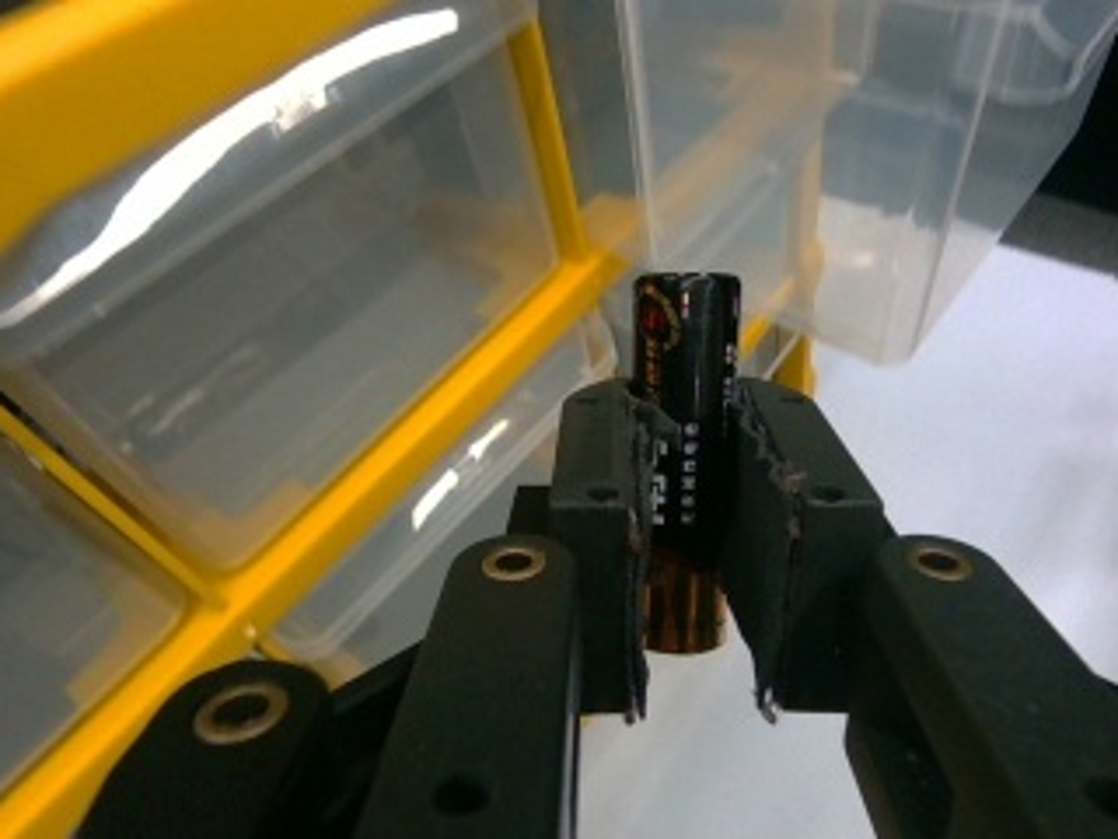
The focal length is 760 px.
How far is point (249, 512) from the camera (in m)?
0.156
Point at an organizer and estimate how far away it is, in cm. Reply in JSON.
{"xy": [249, 295], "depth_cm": 13.7}
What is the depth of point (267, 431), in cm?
15.2
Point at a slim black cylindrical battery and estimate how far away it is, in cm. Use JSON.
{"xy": [686, 347], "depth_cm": 8.7}
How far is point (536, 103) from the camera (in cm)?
17.2
